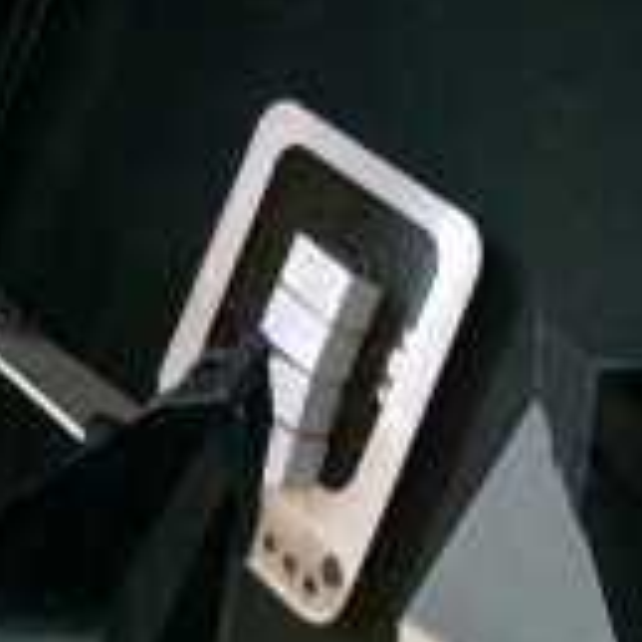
In terms of distance to the camera, which is greater: point (515, 141) or point (325, 121)?
Answer:
point (325, 121)
How far away does point (475, 2) sit from the point where this was shot (inches)? A rough figure will do.
Answer:
17 inches
What distance is point (599, 226) from the camera at (inches)? A rough figure will do.
Answer:
15 inches
